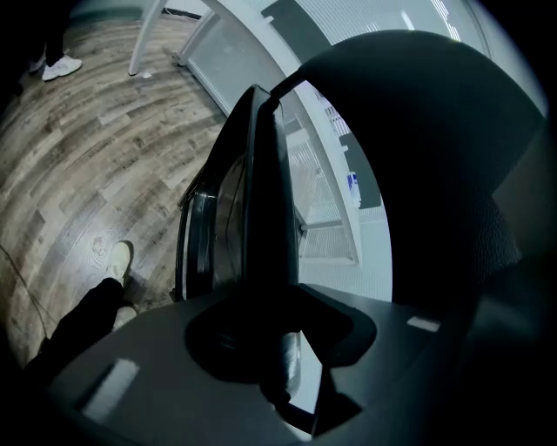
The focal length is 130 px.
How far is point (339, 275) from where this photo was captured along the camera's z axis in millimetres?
1148

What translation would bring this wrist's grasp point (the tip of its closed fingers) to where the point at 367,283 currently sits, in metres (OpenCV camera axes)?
(0.802, 0.489, 0.846)

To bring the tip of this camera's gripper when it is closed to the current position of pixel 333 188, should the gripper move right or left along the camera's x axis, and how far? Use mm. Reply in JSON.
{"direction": "right", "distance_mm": 277}

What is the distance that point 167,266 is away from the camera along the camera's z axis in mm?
562

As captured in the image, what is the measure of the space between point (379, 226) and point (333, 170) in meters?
1.162

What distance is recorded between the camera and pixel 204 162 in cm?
80.0

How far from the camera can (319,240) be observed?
1.608 metres

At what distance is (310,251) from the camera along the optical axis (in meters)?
1.585

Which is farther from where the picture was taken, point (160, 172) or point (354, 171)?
point (354, 171)

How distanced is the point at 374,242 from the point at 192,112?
1994 mm

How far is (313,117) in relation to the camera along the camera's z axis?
0.396 metres

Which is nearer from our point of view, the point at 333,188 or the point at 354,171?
the point at 333,188

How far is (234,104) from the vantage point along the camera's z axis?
2.903 ft

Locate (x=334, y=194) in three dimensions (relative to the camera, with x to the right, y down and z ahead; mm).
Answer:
(300, -141, 628)

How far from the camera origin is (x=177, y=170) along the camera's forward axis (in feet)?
2.155

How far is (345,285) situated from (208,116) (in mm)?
1892

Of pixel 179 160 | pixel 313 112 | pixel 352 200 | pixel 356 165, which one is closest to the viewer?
pixel 313 112

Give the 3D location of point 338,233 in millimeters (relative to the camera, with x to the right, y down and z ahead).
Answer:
(762, 143, 1512)

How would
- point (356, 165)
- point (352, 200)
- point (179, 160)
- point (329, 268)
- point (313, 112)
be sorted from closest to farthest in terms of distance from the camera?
1. point (313, 112)
2. point (179, 160)
3. point (352, 200)
4. point (356, 165)
5. point (329, 268)

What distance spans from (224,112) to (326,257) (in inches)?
70.45

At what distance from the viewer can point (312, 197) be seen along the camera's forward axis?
57.09 inches

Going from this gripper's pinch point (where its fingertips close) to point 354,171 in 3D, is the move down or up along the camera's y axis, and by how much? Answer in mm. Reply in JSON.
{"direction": "up", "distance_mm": 493}

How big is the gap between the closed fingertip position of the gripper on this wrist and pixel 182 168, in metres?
0.906

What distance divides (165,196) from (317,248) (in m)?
1.545

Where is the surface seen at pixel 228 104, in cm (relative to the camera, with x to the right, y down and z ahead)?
(-41.8, -104.2, 88.3)

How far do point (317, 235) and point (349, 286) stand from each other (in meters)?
0.774

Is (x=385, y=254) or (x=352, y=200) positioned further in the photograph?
(x=385, y=254)
